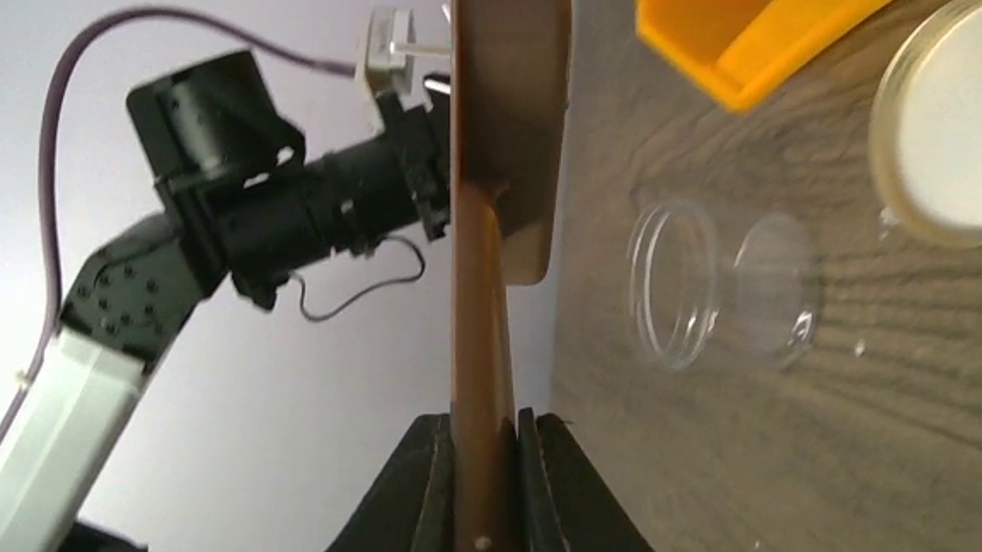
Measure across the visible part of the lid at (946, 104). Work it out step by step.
True span ≈ 8.7 cm
Edge pixels: (946, 4), (946, 246)
Apparent span = 246 - 4 = 242 px
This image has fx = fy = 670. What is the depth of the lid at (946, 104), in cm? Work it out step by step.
Depth = focal length · true span / apparent span = 670 · 8.7 / 242 = 24.1 cm
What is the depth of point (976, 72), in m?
0.225
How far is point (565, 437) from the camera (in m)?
0.081
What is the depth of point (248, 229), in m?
0.362
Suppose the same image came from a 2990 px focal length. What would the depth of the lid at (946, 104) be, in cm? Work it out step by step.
Depth = focal length · true span / apparent span = 2990 · 8.7 / 242 = 107.5 cm
